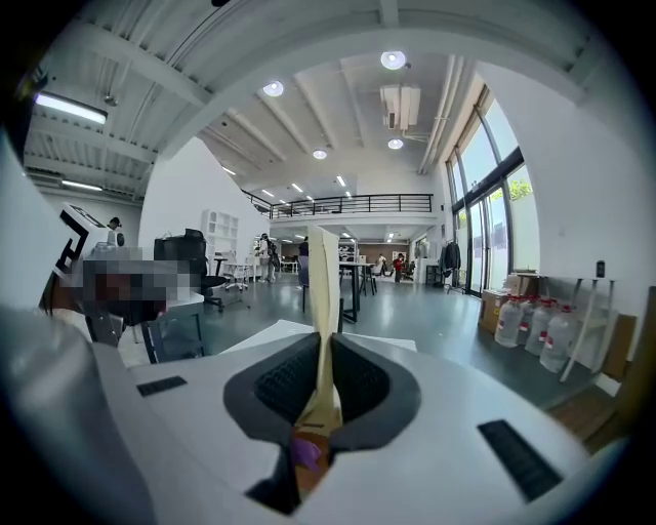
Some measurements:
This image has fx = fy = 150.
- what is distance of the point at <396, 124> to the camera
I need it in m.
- 3.689 m
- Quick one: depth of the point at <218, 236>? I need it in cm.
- 342.3 cm
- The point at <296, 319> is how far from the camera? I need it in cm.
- 189.3 cm
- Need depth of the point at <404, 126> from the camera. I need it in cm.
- 360.3 cm
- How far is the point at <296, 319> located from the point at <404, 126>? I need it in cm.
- 584.7 cm
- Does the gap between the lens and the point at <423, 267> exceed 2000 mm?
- yes
